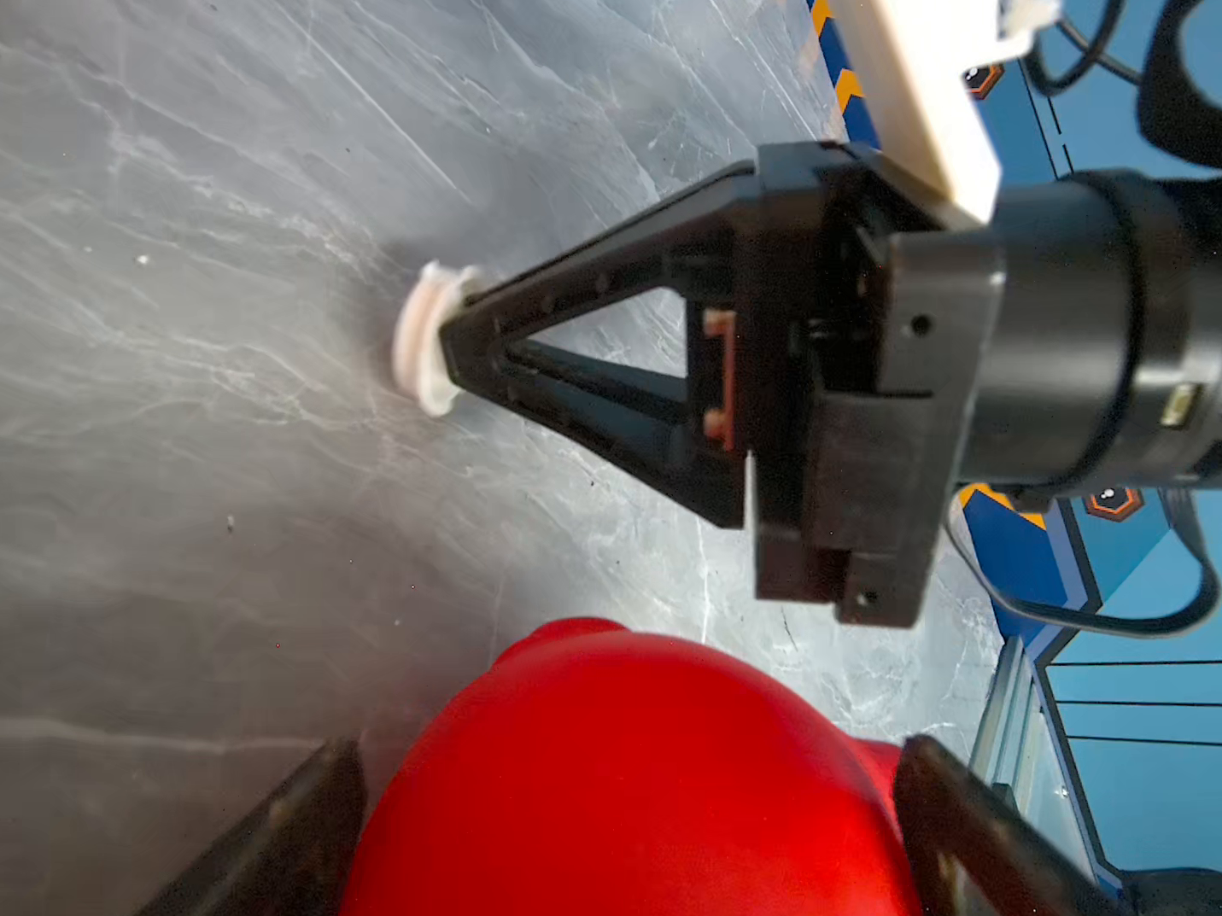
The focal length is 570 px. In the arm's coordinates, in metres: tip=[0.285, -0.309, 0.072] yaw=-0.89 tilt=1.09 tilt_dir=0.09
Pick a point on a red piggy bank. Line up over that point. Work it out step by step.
Red piggy bank: pixel (631, 831)
Going straight down, the gripper lands at: (633, 770)
Error right in the image ≈ -0.018 m
Error up in the image ≈ -0.003 m
Image right, in the arm's axes = (cos(yaw), sin(yaw)) = (cos(-0.89), sin(-0.89)) = (0.629, -0.777)
Image up, in the arm's axes = (-sin(yaw), cos(yaw)) = (0.777, 0.629)
Move = error right × image right + error up × image up = -0.018 × (0.629, -0.777) + (-0.003) × (0.777, 0.629) = (-0.014, 0.012) m
Target = tip + move = (0.285, -0.309) + (-0.014, 0.012) = (0.271, -0.297) m
Distance to move = √((-0.014)² + 0.012²) = 0.018 m
Lined up already (within 0.02 m)? 0.018 < 0.02, so yes
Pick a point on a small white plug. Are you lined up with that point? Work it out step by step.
Small white plug: pixel (426, 343)
Going straight down, the gripper lands at: (633, 770)
Error right in the image ≈ -0.021 m
Error up in the image ≈ 0.087 m
Image right, in the arm's axes = (cos(yaw), sin(yaw)) = (cos(-0.89), sin(-0.89)) = (0.629, -0.777)
Image up, in the arm's axes = (-sin(yaw), cos(yaw)) = (0.777, 0.629)
Move = error right × image right + error up × image up = -0.021 × (0.629, -0.777) + 0.087 × (0.777, 0.629) = (0.054, 0.071) m
Target = tip + move = (0.285, -0.309) + (0.054, 0.071) = (0.339, -0.238) m
Distance to move = √(0.054² + 0.071²) = 0.089 m
Lined up (within 0.02 m)? 0.089 ≥ 0.02, so no
